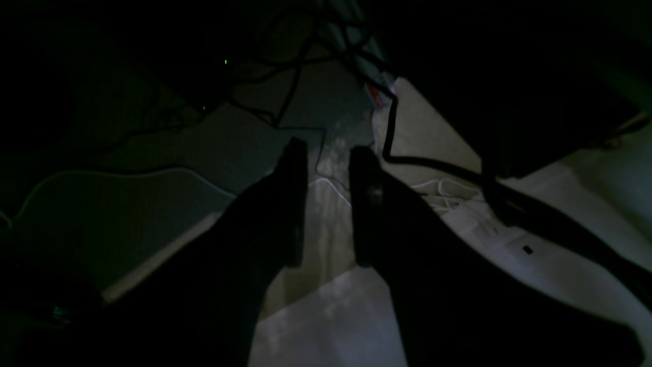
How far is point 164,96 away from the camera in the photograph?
451mm

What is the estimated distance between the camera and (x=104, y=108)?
44.1 cm

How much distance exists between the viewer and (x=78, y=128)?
1.476 ft

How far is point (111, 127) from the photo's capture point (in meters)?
0.462

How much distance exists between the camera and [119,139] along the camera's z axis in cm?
48.0

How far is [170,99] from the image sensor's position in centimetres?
45.5

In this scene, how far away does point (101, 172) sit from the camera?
51.0 cm

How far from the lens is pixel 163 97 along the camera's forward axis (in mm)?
452
